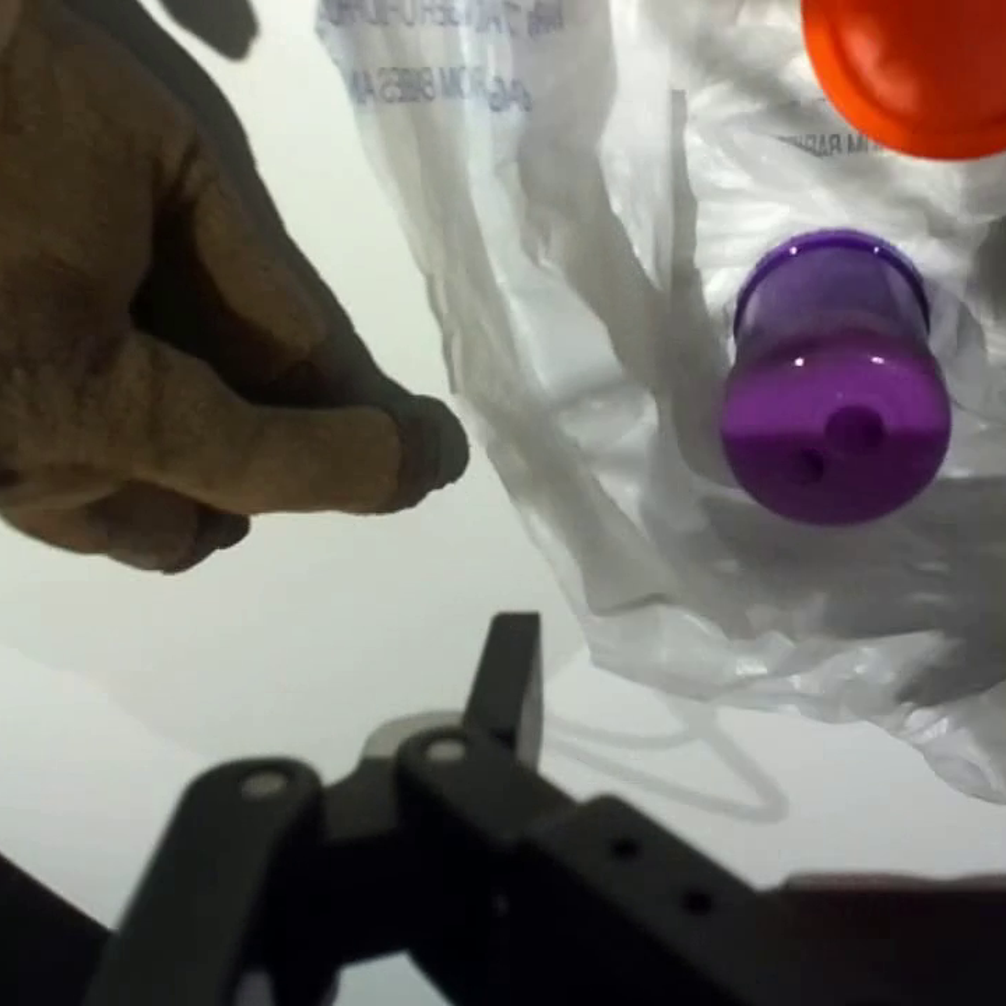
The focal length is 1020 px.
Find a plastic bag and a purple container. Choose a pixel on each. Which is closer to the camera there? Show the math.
Plastic bag: pixel (612, 144), depth ≈ 21.8 cm
Purple container: pixel (836, 410), depth ≈ 19.7 cm
Compare the depths: 19.7 < 21.8
Answer: purple container
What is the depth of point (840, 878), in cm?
37.5
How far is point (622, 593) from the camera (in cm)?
20.6
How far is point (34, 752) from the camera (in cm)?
40.8
